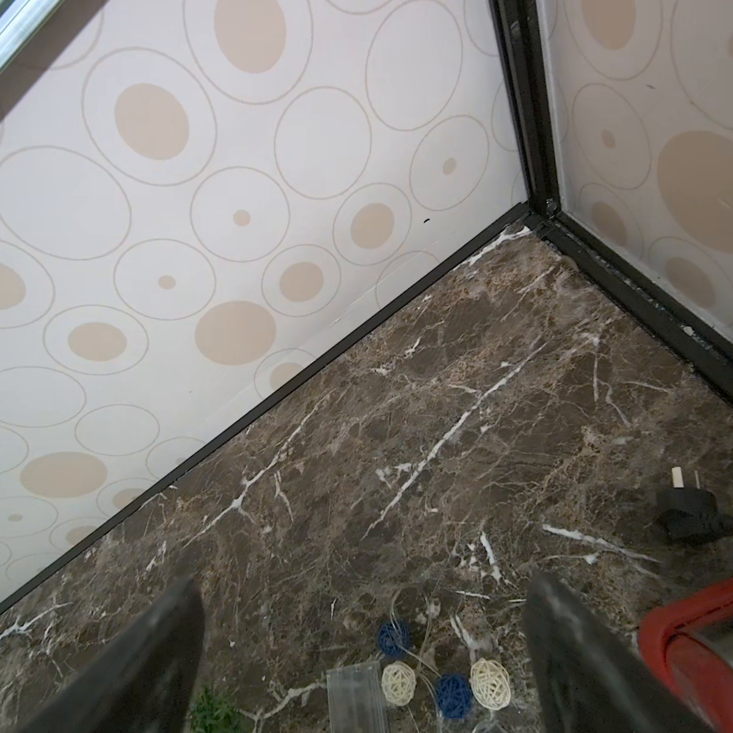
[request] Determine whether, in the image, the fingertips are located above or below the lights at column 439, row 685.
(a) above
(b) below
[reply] (a)
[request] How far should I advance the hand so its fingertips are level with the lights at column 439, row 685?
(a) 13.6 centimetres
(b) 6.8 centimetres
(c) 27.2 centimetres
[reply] (a)
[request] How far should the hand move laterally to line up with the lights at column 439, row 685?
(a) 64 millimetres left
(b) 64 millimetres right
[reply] (b)
